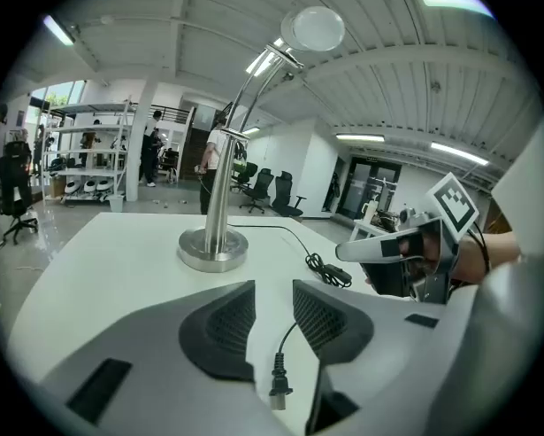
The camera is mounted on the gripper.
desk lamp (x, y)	(220, 169)
